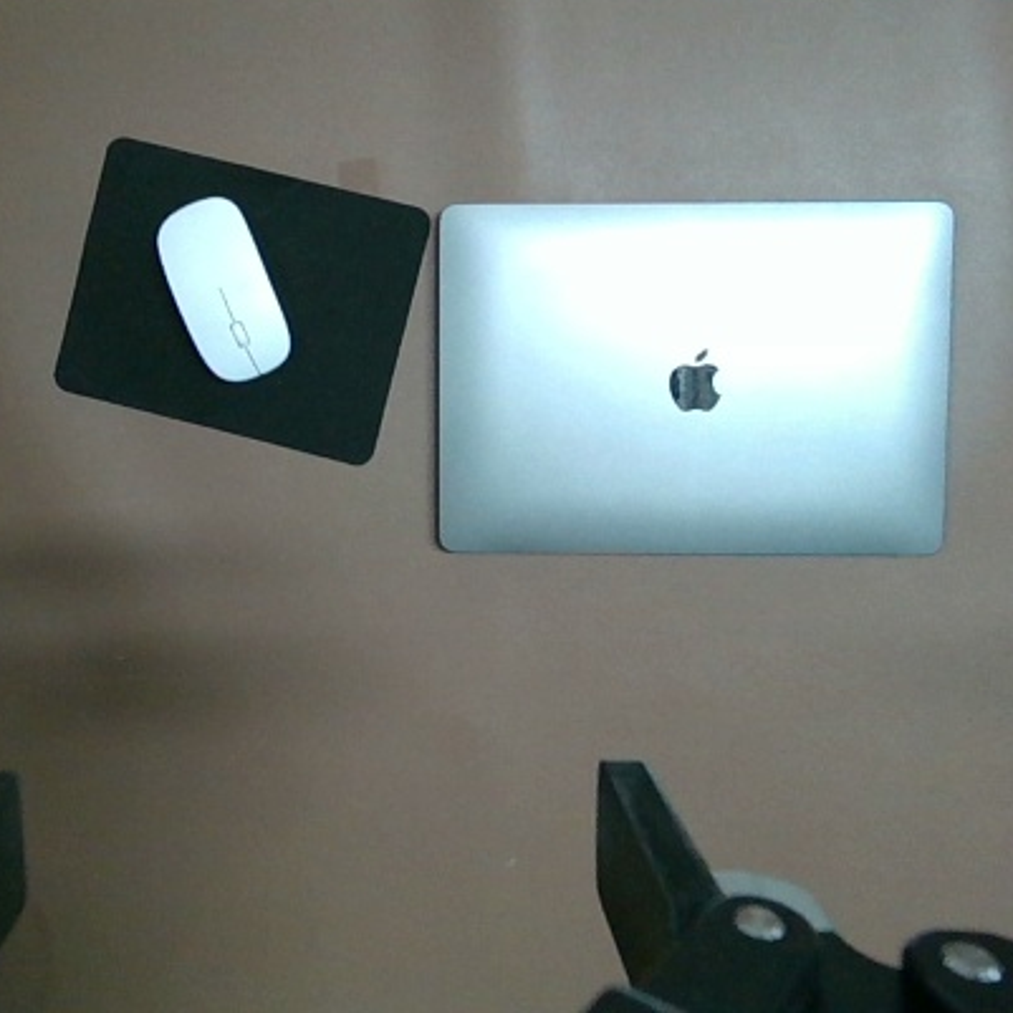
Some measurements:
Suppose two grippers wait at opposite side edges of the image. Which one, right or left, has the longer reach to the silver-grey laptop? left
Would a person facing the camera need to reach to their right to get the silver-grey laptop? no
